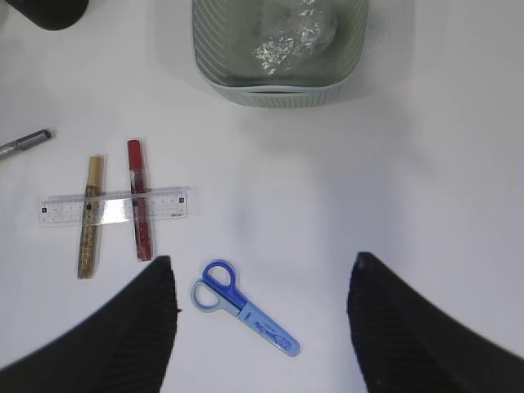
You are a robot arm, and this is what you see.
Along the gripper's own up/down axis, how far is the blue scissors from the gripper's pointing line? (in cm) Round it. Tell me briefly.
The blue scissors are 21 cm down.

Measure the gap from the fingertips to the silver glue pen. (in cm) Round it. Tell me briefly.
The fingertips are 43 cm from the silver glue pen.

what's the forward distance to the blue scissors from the fingertips along the approach axis
(in cm) Round it. Tell me briefly.
About 22 cm.

